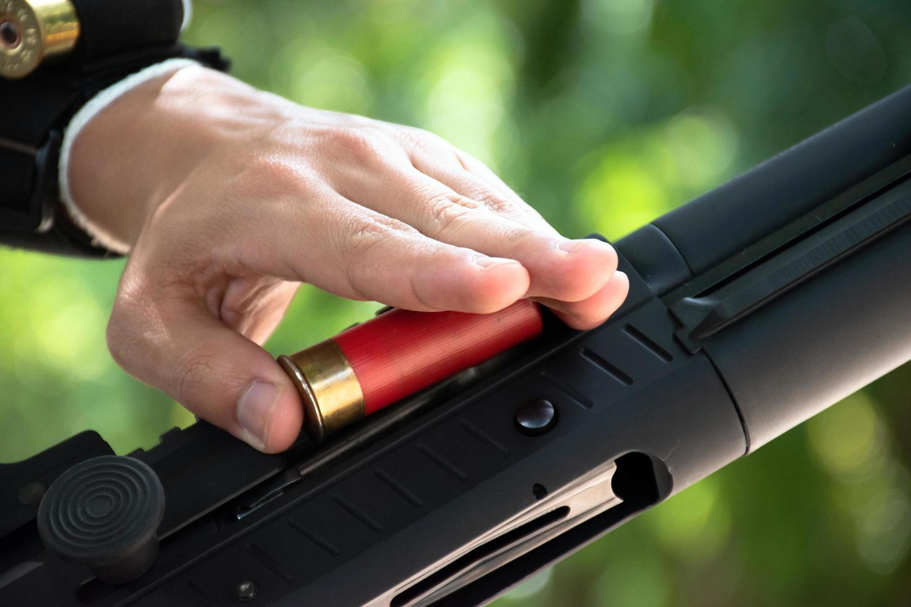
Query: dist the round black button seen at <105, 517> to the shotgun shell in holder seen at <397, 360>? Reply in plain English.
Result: In the real scene, the round black button seen at <105, 517> and the shotgun shell in holder seen at <397, 360> are separated by 3.1 in, point to point.
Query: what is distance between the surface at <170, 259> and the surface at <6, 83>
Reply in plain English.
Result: Measured in 3D, the distance from the surface at <170, 259> to the surface at <6, 83> is 4.0 in.
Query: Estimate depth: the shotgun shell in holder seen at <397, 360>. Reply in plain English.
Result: Relative to the camera, the shotgun shell in holder seen at <397, 360> sits at a depth of 13.0 in.
